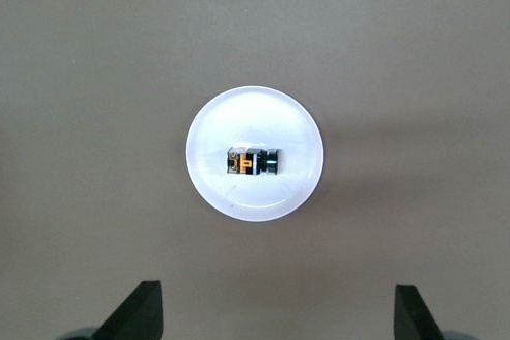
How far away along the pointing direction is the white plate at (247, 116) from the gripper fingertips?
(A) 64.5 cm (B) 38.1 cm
(B)
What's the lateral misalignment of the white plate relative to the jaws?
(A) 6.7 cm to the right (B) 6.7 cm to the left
(B)
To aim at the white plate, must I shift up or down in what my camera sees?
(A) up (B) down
(A)
